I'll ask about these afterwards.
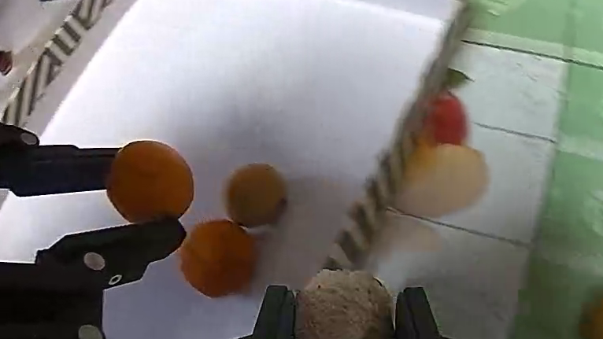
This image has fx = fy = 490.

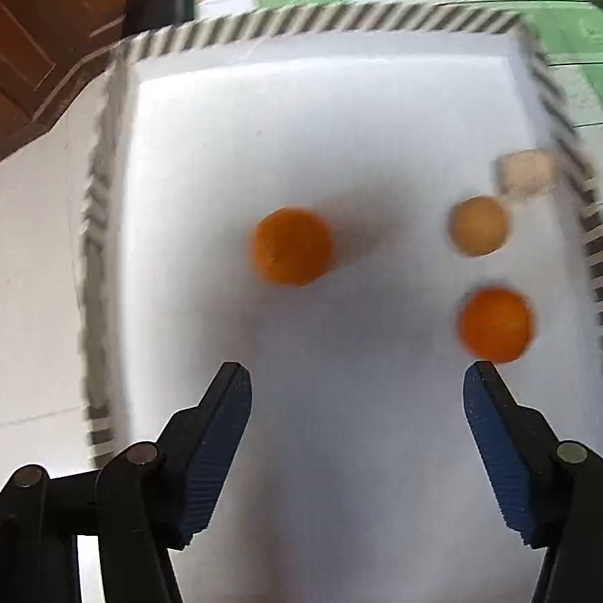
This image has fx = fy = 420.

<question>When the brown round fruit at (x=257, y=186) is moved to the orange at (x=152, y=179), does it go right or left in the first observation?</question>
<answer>left</answer>
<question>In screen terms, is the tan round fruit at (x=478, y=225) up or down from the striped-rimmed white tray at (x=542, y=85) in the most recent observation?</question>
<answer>down</answer>
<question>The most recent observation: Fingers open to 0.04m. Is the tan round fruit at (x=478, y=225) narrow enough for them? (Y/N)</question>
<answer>Y</answer>
